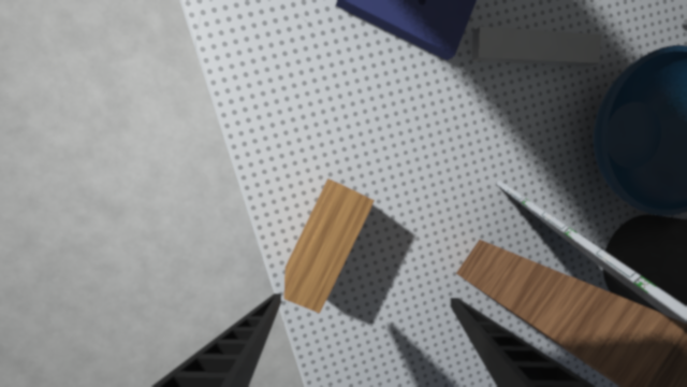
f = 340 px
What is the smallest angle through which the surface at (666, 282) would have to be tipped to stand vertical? 0 degrees
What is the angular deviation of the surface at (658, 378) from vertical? 89 degrees
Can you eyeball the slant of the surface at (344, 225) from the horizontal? 0 degrees
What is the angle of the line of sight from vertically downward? 11 degrees
